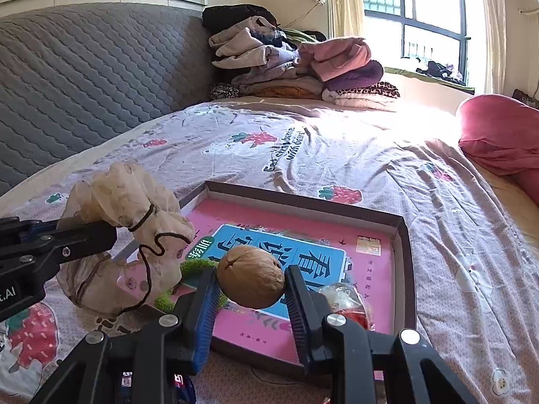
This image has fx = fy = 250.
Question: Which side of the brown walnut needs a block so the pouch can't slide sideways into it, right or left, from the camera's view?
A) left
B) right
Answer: A

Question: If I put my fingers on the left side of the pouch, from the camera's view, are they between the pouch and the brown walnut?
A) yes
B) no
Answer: B

